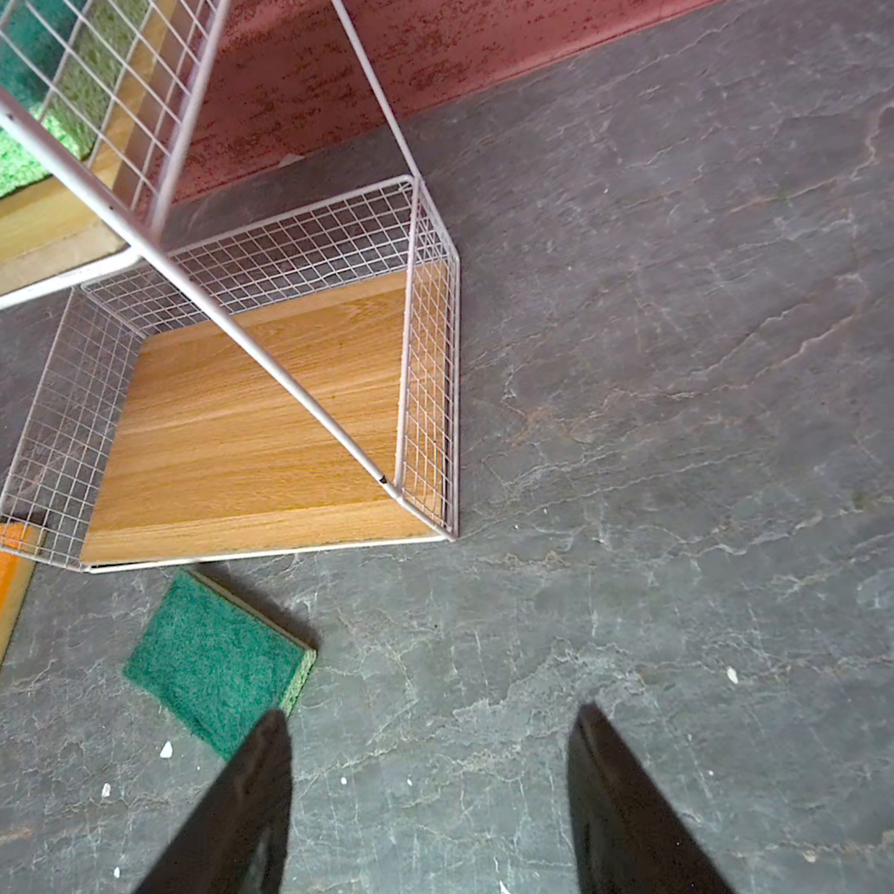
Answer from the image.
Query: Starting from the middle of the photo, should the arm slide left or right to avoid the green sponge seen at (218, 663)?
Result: right
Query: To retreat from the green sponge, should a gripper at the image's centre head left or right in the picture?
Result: right
